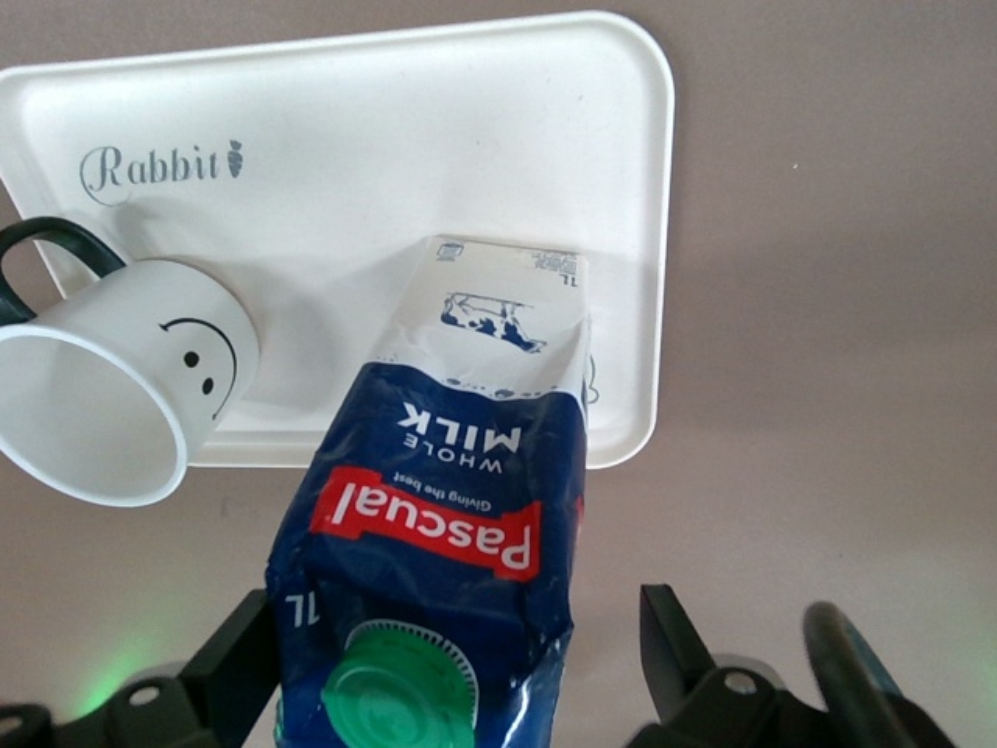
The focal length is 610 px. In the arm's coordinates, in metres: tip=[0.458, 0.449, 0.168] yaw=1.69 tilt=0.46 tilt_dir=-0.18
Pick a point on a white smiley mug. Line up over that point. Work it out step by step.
White smiley mug: pixel (109, 427)
Spot straight below the gripper: (523, 321)
Error right in the picture ~ -0.193 m
Error up in the picture ~ -0.034 m
Picture right, in the arm's axes = (cos(yaw), sin(yaw)) = (cos(1.69), sin(1.69)) = (-0.119, 0.993)
Picture up, in the arm's axes = (-sin(yaw), cos(yaw)) = (-0.993, -0.119)
Move = error right * picture right + error up * picture up = -0.193 * (-0.119, 0.993) + (-0.034) * (-0.993, -0.119) = (0.057, -0.188) m
New position = tip + move = (0.458, 0.449) + (0.057, -0.188) = (0.515, 0.261) m
Distance to move = sqrt(0.057**2 + (-0.188)**2) = 0.196 m
Lined up to begin with (within 0.02 m)? 0.196 >= 0.02, so no
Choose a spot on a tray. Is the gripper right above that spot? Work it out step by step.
Tray: pixel (288, 167)
Spot straight below the gripper: (523, 321)
Error right in the picture ~ -0.107 m
Error up in the picture ~ 0.075 m
Picture right, in the arm's axes = (cos(yaw), sin(yaw)) = (cos(1.69), sin(1.69)) = (-0.119, 0.993)
Picture up, in the arm's axes = (-sin(yaw), cos(yaw)) = (-0.993, -0.119)
Move = error right * picture right + error up * picture up = -0.107 * (-0.119, 0.993) + 0.075 * (-0.993, -0.119) = (-0.062, -0.115) m
New position = tip + move = (0.458, 0.449) + (-0.062, -0.115) = (0.396, 0.334) m
Distance to move = sqrt((-0.062)**2 + (-0.115)**2) = 0.131 m
Lined up (within 0.02 m)? 0.131 >= 0.02, so no
